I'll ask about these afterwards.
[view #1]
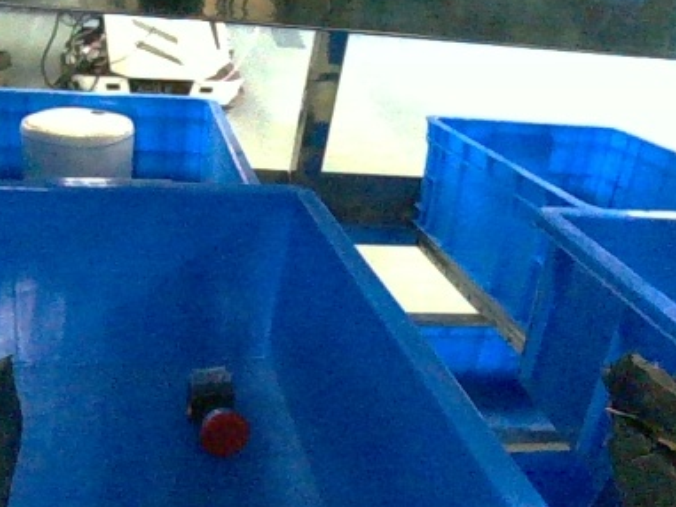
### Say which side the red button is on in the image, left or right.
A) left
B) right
A

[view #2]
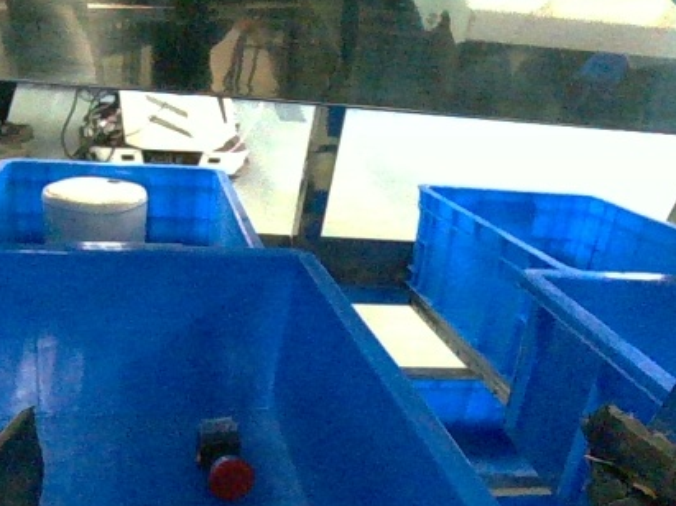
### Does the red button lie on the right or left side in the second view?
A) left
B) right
A

